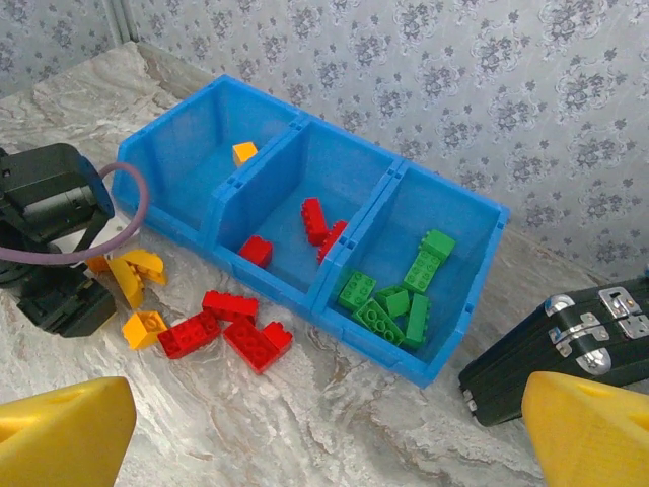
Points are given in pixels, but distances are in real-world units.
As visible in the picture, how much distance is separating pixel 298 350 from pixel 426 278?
0.19 metres

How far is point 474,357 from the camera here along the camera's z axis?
501mm

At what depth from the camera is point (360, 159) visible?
1.831 ft

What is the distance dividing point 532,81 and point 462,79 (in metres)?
0.09

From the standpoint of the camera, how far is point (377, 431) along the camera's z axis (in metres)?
0.43

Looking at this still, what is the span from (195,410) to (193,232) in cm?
20.5

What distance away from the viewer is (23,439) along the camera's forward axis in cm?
6.4

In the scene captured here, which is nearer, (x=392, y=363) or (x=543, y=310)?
(x=543, y=310)

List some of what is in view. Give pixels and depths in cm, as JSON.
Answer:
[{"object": "black case", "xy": [548, 350], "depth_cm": 31.8}, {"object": "containers", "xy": [365, 343], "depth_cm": 43.4}]

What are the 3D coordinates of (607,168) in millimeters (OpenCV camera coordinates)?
(378, -100, 525)

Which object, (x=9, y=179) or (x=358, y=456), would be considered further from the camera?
(x=358, y=456)

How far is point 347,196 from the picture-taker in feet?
2.01

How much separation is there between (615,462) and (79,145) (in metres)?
0.74

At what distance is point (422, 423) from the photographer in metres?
0.45

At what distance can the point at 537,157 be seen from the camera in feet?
1.86

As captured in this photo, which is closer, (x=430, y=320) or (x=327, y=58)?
(x=430, y=320)

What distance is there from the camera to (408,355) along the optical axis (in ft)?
1.36

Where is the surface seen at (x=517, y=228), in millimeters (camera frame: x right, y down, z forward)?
(319, -25, 656)
